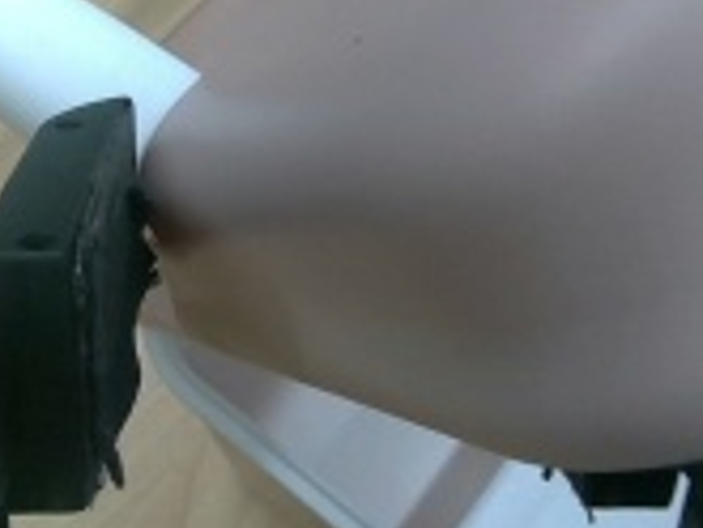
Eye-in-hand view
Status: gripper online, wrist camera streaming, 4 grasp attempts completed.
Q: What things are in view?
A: Black gripper fingers, a large smooth pinkish-brown object, white items, a light wood-coloured surface
Q: The point at <274, 457> — depth, in centimeters? Reply in plain English.
A: The depth of the point at <274, 457> is 17 cm.
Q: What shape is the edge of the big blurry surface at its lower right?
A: Curved and rounded
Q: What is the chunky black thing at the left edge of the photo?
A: A gripper finger
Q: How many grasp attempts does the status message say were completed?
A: The status message says 4 grasp attempts were completed.
Q: How do the point at <142, 444> and the point at <402, 517> compare, which is closer to the camera? Reply in plain English.
A: Comparing the point at <142, 444> and the point at <402, 517>, the smaller distance from the camera belongs to the point at <402, 517>.
Q: does the camera sit more than 9.8 cm from the spot at <662, 70>
A: nope
Q: From the camera's point of view, is the point at <671, 57> more than 9 cm away?
A: nope
